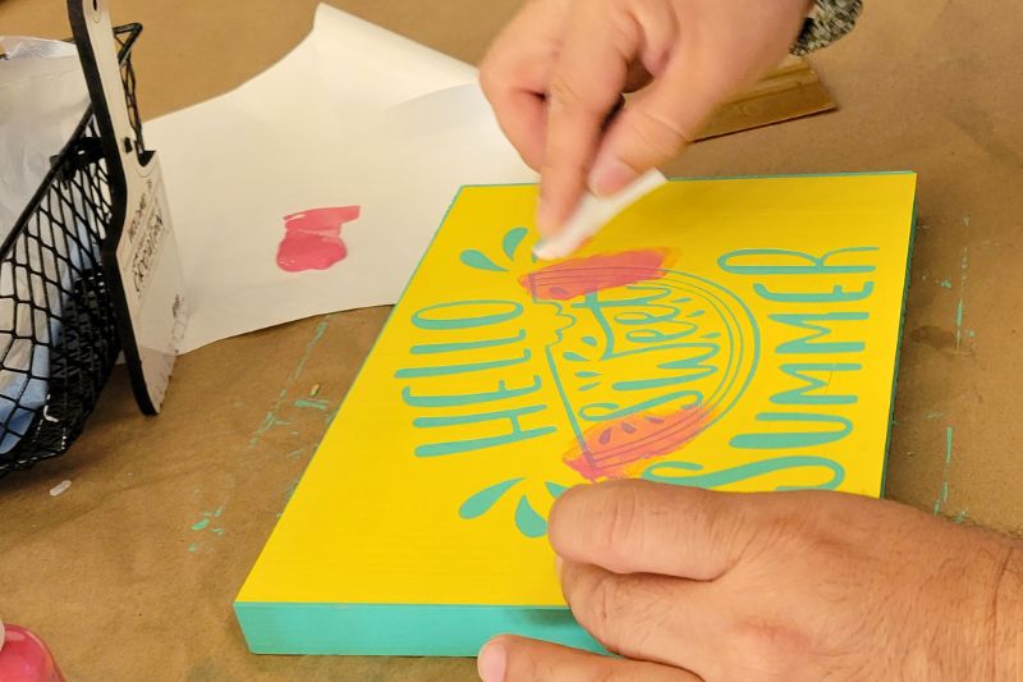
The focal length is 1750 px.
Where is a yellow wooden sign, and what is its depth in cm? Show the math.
Location: (583, 398)
Opposite edges: (241, 593), (911, 219)
Span in pixels = √((911 - 241)² + (593 - 219)²) = 767 px
Actual span ≈ 33.0 cm
Distance = focal length × actual span / span in pixels = 1750 × 33.0 / 767 = 75.3 cm
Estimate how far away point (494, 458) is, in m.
0.732
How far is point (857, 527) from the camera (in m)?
0.606
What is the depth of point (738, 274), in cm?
82.0
